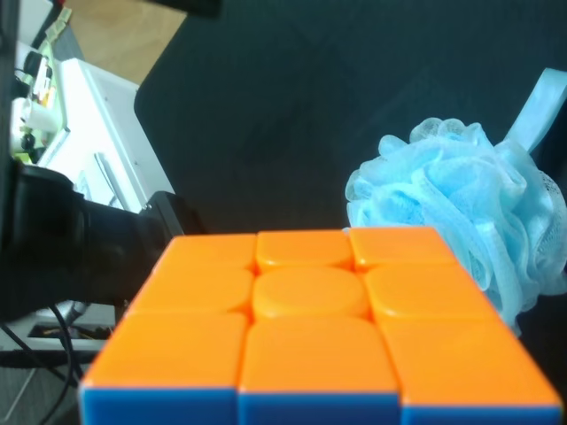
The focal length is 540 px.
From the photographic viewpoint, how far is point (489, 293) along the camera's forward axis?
0.287 meters

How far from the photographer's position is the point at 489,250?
0.278m

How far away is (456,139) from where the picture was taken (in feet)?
1.044

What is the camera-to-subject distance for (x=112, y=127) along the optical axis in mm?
1352

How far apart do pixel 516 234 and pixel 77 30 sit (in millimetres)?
2358

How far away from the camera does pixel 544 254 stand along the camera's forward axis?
0.937 ft

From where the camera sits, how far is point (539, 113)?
33.5cm

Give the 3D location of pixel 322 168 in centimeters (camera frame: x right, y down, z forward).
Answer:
(3.2, -3.9, 47.6)

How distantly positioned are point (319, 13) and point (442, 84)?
161 millimetres

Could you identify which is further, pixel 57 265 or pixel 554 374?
pixel 57 265

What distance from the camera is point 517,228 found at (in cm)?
28.5

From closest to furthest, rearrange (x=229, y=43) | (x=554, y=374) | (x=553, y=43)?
1. (x=554, y=374)
2. (x=553, y=43)
3. (x=229, y=43)

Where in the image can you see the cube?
[309, 319]

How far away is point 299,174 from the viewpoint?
0.491 meters

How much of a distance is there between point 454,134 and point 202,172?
31.8cm

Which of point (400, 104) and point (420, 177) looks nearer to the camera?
point (420, 177)

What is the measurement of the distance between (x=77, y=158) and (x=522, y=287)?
1.270 m

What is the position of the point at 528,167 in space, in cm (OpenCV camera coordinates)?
(13.5, -2.5, 30.3)
